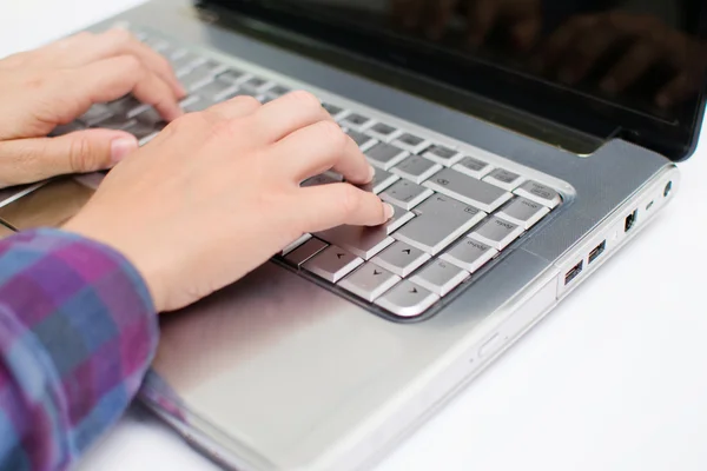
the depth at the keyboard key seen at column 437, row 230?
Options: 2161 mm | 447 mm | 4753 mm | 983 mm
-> 447 mm
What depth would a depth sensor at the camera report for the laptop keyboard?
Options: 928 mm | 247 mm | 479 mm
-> 479 mm
